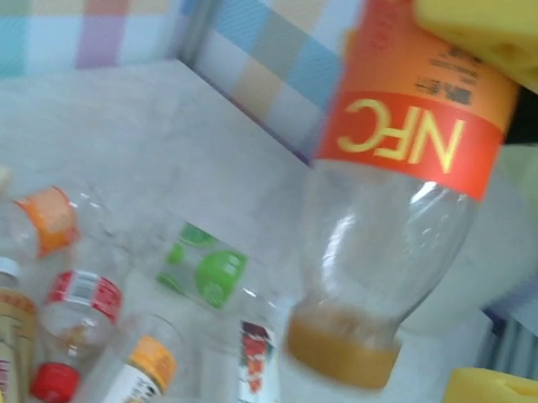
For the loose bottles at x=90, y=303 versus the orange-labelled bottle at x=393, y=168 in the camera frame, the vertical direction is down.
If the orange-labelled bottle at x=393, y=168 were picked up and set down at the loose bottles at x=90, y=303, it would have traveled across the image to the left.
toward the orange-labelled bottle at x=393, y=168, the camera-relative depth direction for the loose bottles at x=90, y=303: closer
